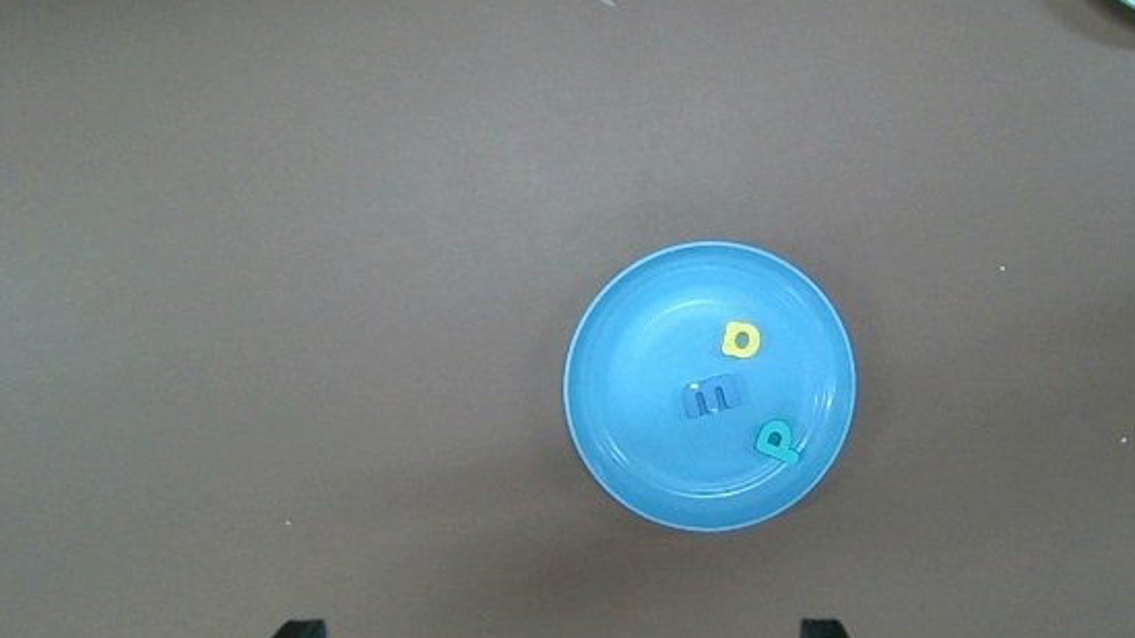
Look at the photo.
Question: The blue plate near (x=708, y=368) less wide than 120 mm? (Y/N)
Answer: N

